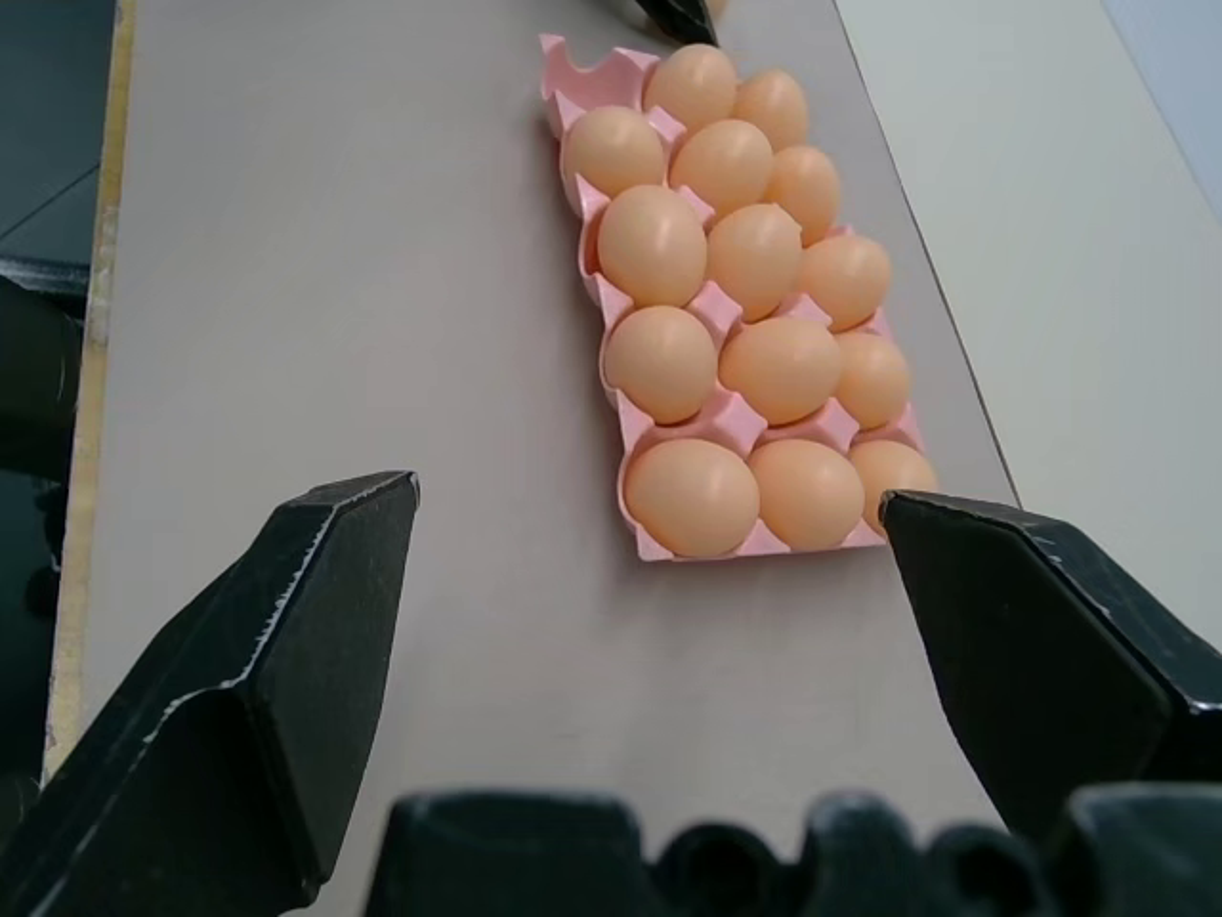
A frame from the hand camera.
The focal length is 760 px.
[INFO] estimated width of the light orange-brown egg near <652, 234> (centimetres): 3.8
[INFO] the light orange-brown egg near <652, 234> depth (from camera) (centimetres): 26.0
